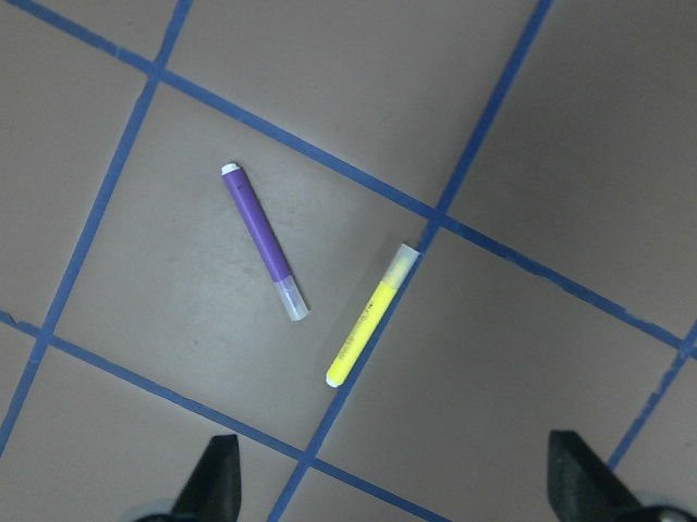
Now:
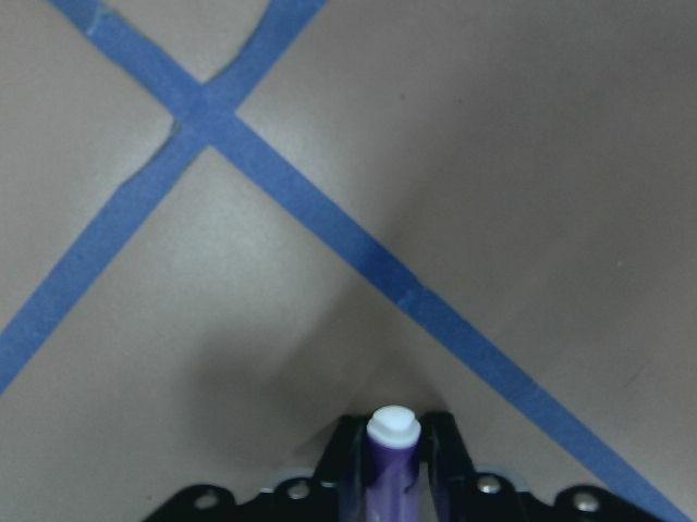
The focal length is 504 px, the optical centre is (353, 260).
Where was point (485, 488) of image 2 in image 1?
on the gripper
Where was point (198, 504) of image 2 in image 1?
on the gripper
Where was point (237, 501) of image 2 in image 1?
on the gripper
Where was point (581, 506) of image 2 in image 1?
on the gripper
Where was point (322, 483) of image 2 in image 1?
on the gripper
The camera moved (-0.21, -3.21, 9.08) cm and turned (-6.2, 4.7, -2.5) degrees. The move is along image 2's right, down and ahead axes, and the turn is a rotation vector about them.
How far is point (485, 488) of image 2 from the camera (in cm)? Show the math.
Match in image 1: it moves with the camera, so can't triangulate
Depth ≈ 11.1 cm
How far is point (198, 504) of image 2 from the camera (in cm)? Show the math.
Match in image 1: it moves with the camera, so can't triangulate
Depth ≈ 10.7 cm
